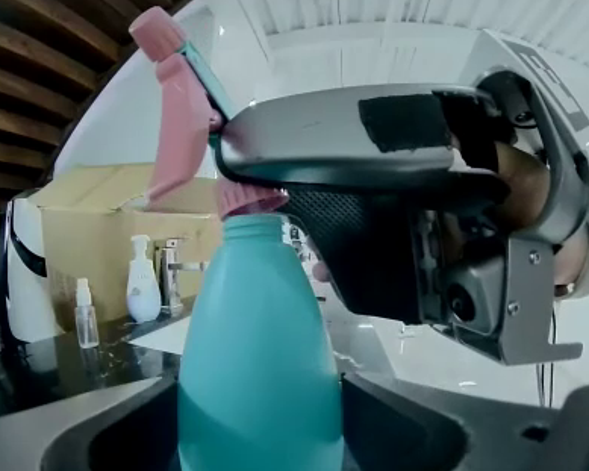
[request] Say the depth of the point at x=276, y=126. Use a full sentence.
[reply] Relative to the camera, the point at x=276, y=126 sits at a depth of 7.0 cm.
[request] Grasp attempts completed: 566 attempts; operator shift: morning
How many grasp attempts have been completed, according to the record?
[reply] A total of 566 attempts have been completed.
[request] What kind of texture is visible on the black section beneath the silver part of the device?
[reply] A fine, grid-like texture.
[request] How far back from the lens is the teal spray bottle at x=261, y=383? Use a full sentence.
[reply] The teal spray bottle at x=261, y=383 appears at a camera distance of 5.8 cm.
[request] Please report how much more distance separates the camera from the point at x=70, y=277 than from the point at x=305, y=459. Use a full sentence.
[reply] How much farther the point at x=70, y=277 is than the point at x=305, y=459 from the camera: 39.8 cm.
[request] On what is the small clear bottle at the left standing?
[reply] On a dark, glossy countertop.
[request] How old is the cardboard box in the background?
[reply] The photo cannot show its age.
